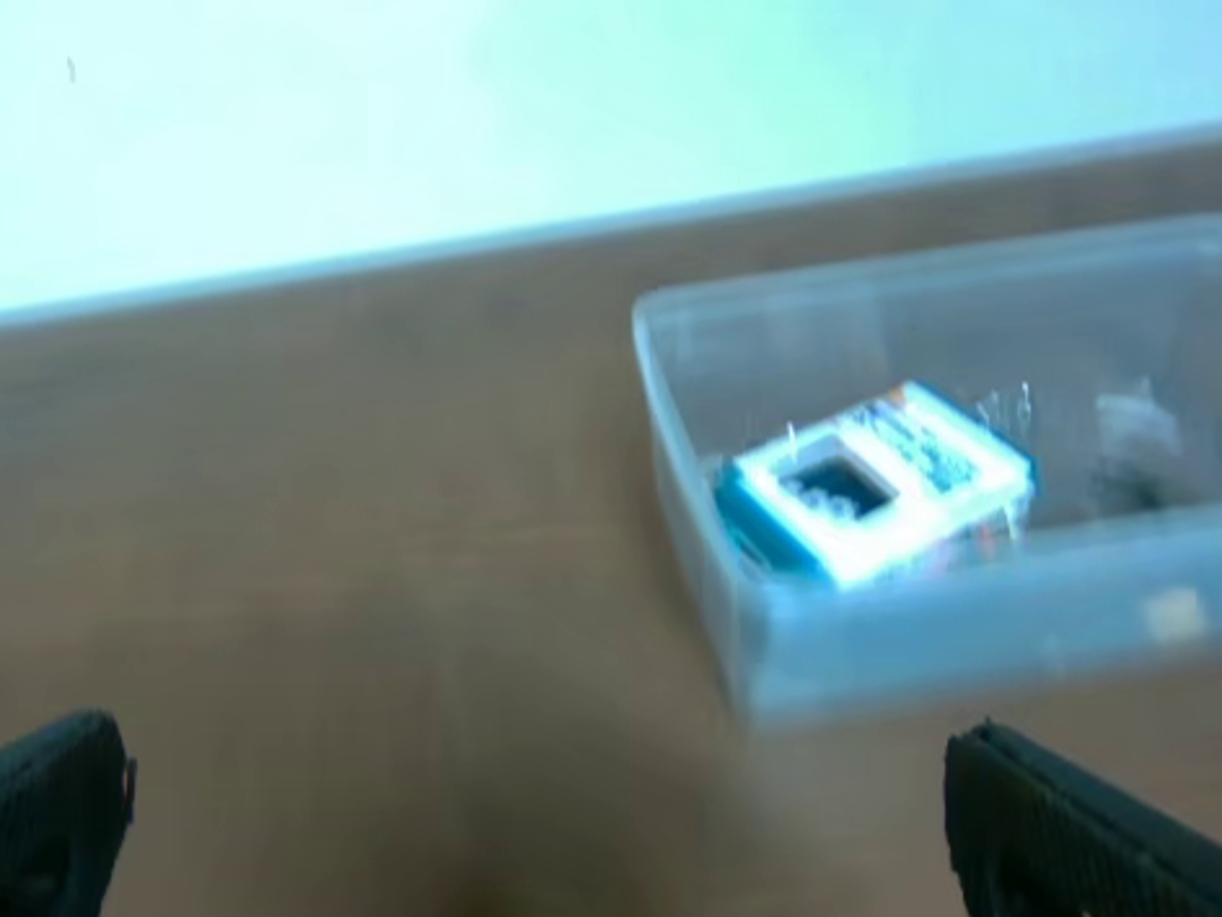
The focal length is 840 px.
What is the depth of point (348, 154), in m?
0.622
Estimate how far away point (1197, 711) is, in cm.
33.2
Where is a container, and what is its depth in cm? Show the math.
Position in the image: (1187, 319)
Edge pixels: (988, 245), (1050, 676)
Apparent span = sqrt((1050 - 988)**2 + (676 - 245)**2) = 435 px
Real span ~ 20.5 cm
Depth = focal length * real span / apparent span = 840 * 20.5 / 435 = 39.6 cm
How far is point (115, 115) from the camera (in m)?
0.580
